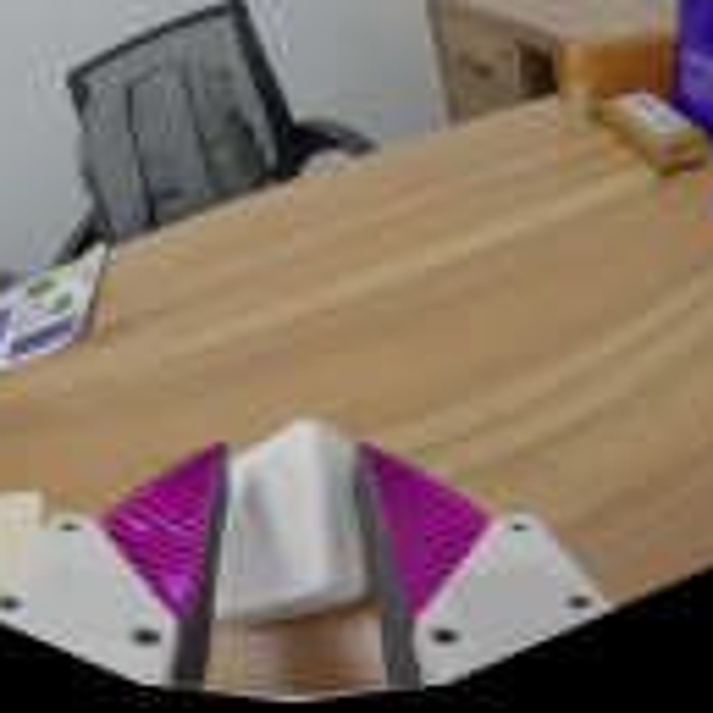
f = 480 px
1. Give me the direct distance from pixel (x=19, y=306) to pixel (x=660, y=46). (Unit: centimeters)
roughly 71.8 cm
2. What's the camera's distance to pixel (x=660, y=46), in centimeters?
Maybe 33.2 cm.
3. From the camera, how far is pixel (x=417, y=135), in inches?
I'd estimate 60.8 in.
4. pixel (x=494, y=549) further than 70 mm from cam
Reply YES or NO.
YES
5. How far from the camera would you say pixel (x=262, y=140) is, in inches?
Looks like 34.4 in.
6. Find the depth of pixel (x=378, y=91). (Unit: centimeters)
Roughly 140.6 cm.
